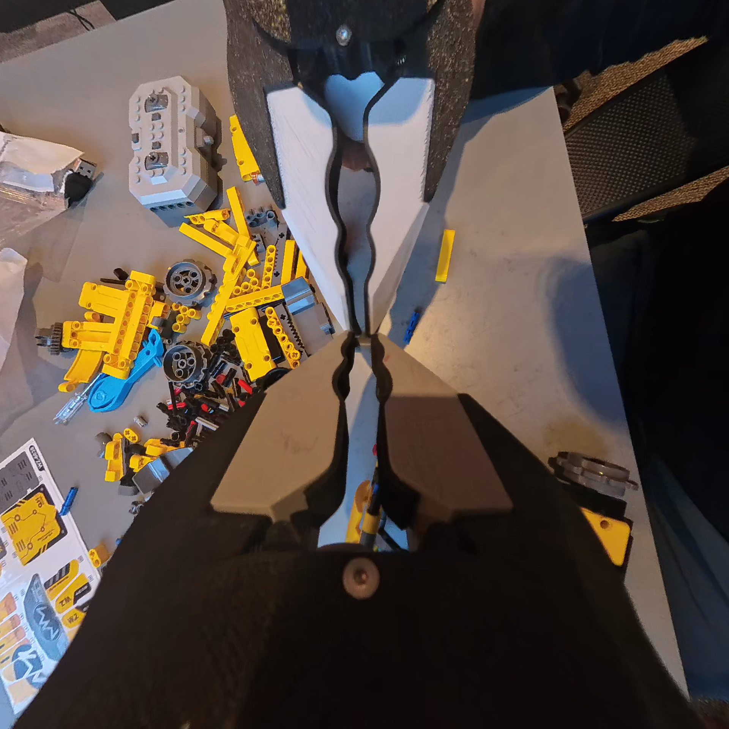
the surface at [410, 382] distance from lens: 100mm
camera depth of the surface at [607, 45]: 225mm
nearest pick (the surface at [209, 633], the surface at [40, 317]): the surface at [209, 633]
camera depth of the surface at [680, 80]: 246mm
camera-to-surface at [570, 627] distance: 45mm
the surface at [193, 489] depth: 67mm
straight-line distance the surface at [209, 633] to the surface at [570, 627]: 52mm
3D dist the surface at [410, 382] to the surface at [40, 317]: 374mm
